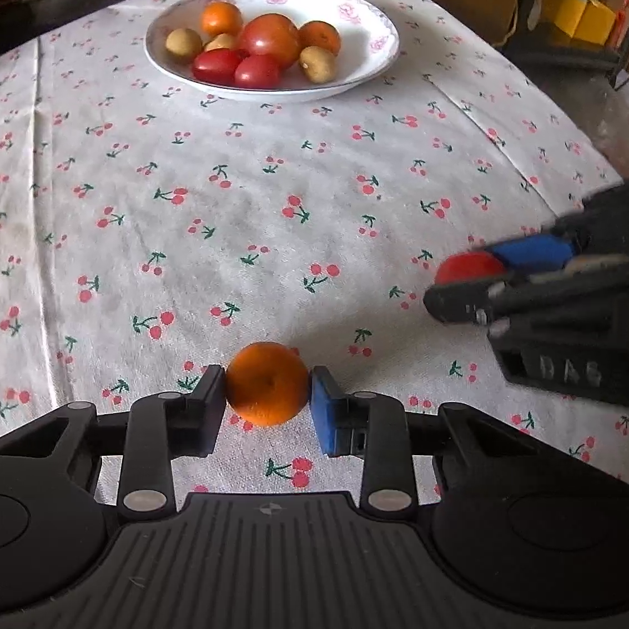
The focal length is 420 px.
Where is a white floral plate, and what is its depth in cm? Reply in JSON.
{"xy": [371, 44], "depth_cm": 26.7}
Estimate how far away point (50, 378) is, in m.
0.17
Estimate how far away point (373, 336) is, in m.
0.18
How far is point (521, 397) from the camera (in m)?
0.16
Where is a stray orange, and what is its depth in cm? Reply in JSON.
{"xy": [266, 379], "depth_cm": 14.0}
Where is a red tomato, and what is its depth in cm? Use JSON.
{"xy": [272, 33], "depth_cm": 23.0}
